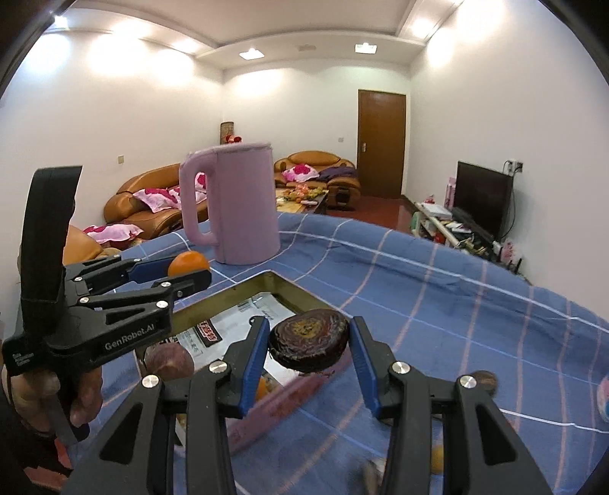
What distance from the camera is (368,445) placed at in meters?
0.145

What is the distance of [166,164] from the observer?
2.650 m

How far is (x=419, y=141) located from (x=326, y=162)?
161.7cm

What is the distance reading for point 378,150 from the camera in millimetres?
3797

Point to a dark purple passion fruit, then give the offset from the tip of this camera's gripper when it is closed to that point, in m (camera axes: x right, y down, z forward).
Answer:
(309, 344), offset (0.000, 0.002, -0.025)

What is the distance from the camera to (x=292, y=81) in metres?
3.351

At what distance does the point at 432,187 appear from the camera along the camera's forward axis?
2.696m

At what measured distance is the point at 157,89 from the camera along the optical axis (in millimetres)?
2034

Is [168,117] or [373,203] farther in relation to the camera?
[373,203]

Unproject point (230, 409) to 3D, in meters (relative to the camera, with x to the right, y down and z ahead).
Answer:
(-0.026, 0.049, 0.063)

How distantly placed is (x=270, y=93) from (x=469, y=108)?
11.377 ft

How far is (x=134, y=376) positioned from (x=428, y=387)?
27.8cm

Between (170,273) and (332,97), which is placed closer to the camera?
(170,273)

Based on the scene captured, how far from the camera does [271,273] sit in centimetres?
30.4

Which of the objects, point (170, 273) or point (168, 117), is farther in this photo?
point (168, 117)

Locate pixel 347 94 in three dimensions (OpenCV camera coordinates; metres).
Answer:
(0.716, -3.016, 3.363)

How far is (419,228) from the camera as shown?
2213 millimetres

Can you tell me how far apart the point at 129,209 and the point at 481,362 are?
8.650 ft
